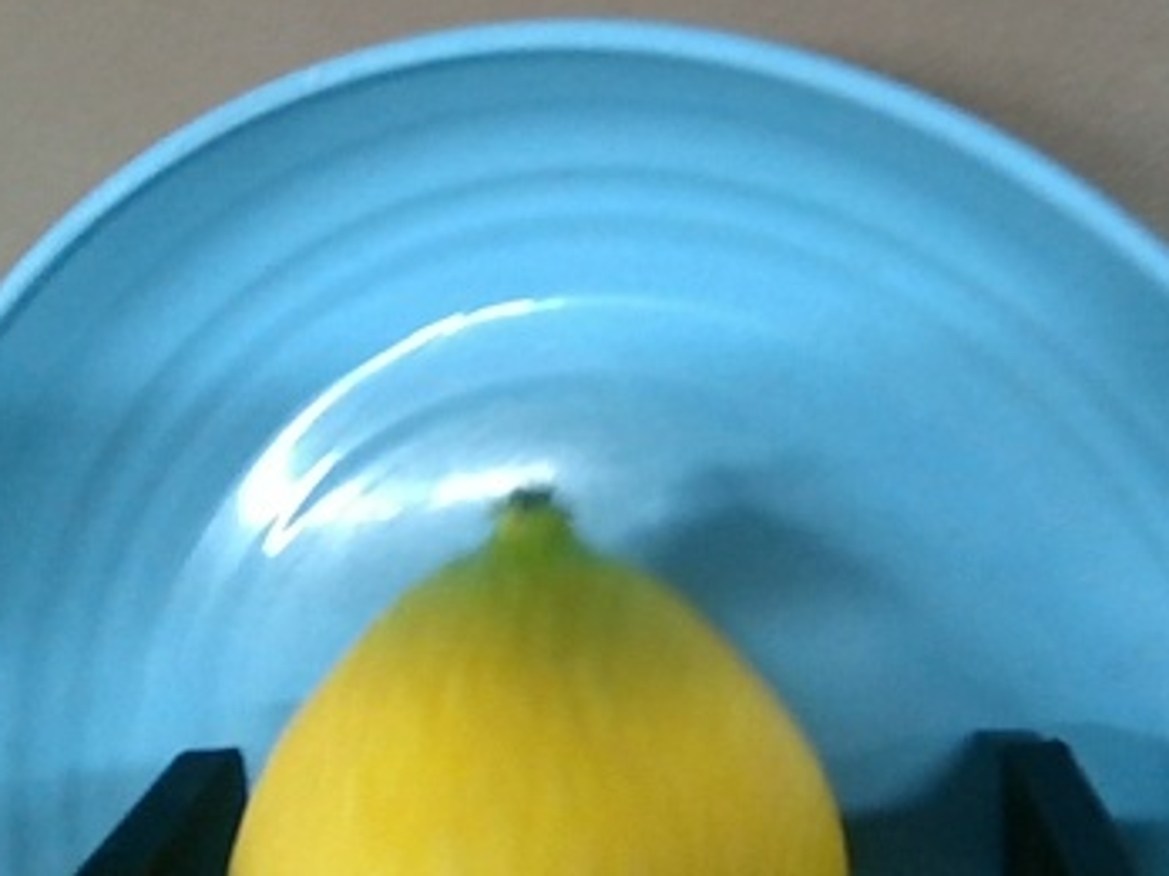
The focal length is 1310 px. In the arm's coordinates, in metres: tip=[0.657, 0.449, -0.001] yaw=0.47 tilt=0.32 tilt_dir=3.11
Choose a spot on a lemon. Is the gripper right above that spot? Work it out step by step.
Lemon: pixel (542, 854)
Where the gripper would land: (631, 763)
Offset right in the image ≈ 0.012 m (measured in the arm's xy plane; from this camera angle, the point appears left of the landing spot)
Offset up in the image ≈ 0.010 m (measured in the arm's xy plane; from this camera angle, the point appears below the landing spot)
Image right, in the arm's axes = (cos(yaw), sin(yaw)) = (cos(0.47), sin(0.47)) = (0.892, 0.453)
Image up, in the arm's axes = (-sin(yaw), cos(yaw)) = (-0.453, 0.892)
Move = offset right · image right + offset up · image up = 0.012 · (0.892, 0.453) + 0.010 · (-0.453, 0.892) = (0.006, 0.014) m
Goal = tip + move = (0.657, 0.449) + (0.006, 0.014) = (0.663, 0.463) m
Length of the move = √(0.006² + 0.014²) = 0.015 m
Lined up (within 0.02 m)? 0.015 < 0.02, so yes
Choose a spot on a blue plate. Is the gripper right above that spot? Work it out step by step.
Blue plate: pixel (838, 360)
Where the gripper would land: (631, 763)
Offset right in the image ≈ 0.029 m
Offset up in the image ≈ 0.051 m
Image right, in the arm's axes = (cos(yaw), sin(yaw)) = (cos(0.47), sin(0.47)) = (0.892, 0.453)
Image up, in the arm's axes = (-sin(yaw), cos(yaw)) = (-0.453, 0.892)
Move = offset right · image right + offset up · image up = 0.029 · (0.892, 0.453) + 0.051 · (-0.453, 0.892) = (0.003, 0.059) m
Goal = tip + move = (0.657, 0.449) + (0.003, 0.059) = (0.660, 0.508) m
Length of the move = √(0.003² + 0.059²) = 0.059 m
Lined up (within 0.02 m)? 0.059 ≥ 0.02, so no
